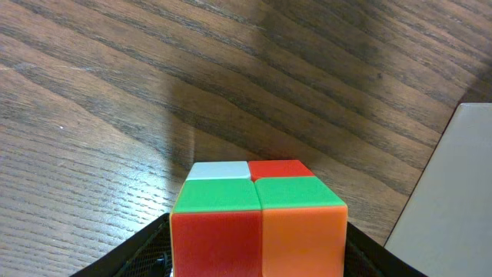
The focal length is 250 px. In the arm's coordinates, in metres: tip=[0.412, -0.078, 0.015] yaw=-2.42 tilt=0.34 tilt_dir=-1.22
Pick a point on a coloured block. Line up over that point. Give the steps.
Coloured block: pixel (289, 168)
Going straight down, the gripper lands at: (245, 227)
Gap right in the image ≈ 0.020 m
Gap up in the image ≈ 0.020 m
Image right, in the arm's axes = (cos(yaw), sin(yaw)) = (cos(-2.42), sin(-2.42)) = (-0.751, -0.661)
Image up, in the arm's axes = (-sin(yaw), cos(yaw)) = (0.661, -0.751)
Move = gap right × image right + gap up × image up = 0.020 × (-0.751, -0.661) + 0.020 × (0.661, -0.751) = (-0.002, -0.028) m
New position = tip + move = (0.412, -0.078) + (-0.002, -0.028) = (0.410, -0.106) m
Distance to move = √((-0.002)² + (-0.028)²) = 0.028 m
Already lined up (within 0.02 m)? 0.028 ≥ 0.02, so no
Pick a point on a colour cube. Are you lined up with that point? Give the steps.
Colour cube: pixel (262, 228)
Going straight down, the gripper lands at: (245, 227)
Gap right in the image ≈ 0.002 m
Gap up in the image ≈ 0.011 m
Image right, in the arm's axes = (cos(yaw), sin(yaw)) = (cos(-2.42), sin(-2.42)) = (-0.751, -0.661)
Image up, in the arm's axes = (-sin(yaw), cos(yaw)) = (0.661, -0.751)
Move = gap right × image right + gap up × image up = 0.002 × (-0.751, -0.661) + 0.011 × (0.661, -0.751) = (0.006, -0.010) m
New position = tip + move = (0.412, -0.078) + (0.006, -0.010) = (0.418, -0.088) m
Distance to move = √(0.006² + (-0.010)²) = 0.012 m
Lined up (within 0.02 m)? 0.012 < 0.02, so yes
